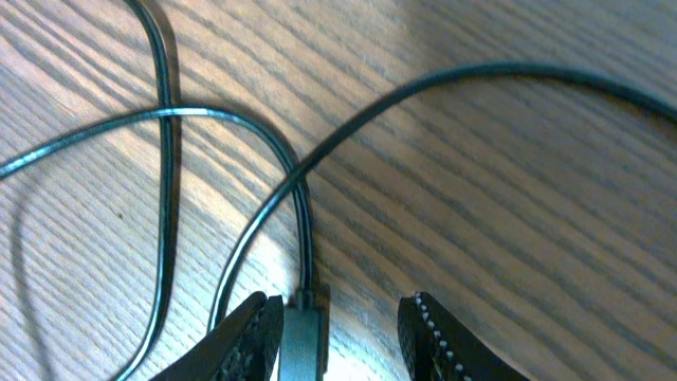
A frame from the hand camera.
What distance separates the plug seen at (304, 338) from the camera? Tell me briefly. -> Roughly 4.5 inches from the viewpoint.
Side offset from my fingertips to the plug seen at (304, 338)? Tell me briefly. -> Probably 0.5 inches to the left.
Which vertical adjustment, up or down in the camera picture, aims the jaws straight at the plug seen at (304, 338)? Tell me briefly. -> Should be down.
